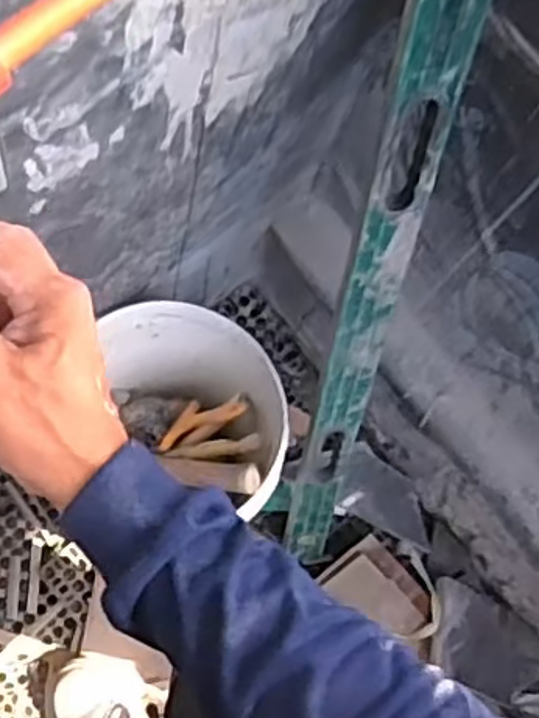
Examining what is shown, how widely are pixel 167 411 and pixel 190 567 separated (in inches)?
34.08

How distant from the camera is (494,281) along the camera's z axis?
104.3cm

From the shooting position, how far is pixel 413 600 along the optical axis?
1.293m

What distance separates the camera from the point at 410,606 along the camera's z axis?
4.260 ft

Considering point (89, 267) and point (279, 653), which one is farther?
point (89, 267)

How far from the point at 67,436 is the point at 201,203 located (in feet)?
2.097

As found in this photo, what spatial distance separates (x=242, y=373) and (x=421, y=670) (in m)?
0.778

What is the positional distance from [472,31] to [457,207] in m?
0.278

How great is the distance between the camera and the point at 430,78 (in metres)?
0.776

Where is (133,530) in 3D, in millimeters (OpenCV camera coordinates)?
(-57, 72, 361)

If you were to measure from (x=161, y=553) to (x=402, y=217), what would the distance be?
585mm

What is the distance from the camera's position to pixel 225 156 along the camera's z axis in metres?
0.902

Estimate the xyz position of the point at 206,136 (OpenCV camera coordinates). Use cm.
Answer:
(-5.9, -19.4, 82.3)

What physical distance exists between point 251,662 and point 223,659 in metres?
0.012

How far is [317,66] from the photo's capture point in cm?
87.4

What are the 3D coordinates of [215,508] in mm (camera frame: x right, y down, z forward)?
(-24, 66, 387)

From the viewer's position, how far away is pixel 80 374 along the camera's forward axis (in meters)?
0.373

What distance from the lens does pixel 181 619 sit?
36.0 centimetres

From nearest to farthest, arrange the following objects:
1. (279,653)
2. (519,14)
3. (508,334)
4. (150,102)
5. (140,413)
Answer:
(279,653)
(150,102)
(519,14)
(508,334)
(140,413)

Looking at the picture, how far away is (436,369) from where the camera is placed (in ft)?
4.057

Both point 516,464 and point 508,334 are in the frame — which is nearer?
point 508,334

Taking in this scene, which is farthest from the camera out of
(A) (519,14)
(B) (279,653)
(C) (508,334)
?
(C) (508,334)
